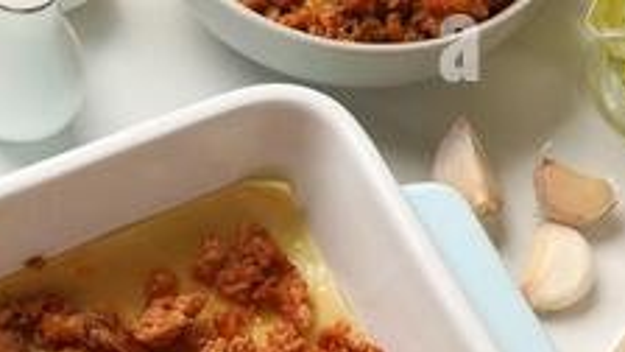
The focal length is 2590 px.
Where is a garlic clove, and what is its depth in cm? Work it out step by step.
Location: (467, 169)
Edges: (450, 129), (492, 216)
Size in pixels = √((492 − 450)² + (216 − 129)²) = 97 px
True size ≈ 3.1 cm
Distance from the camera = focal length × true size ÷ size in pixels = 2590 × 3.1 ÷ 97 = 82.8 cm
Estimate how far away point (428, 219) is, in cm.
76.8
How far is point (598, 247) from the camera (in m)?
0.853
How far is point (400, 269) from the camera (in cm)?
76.7
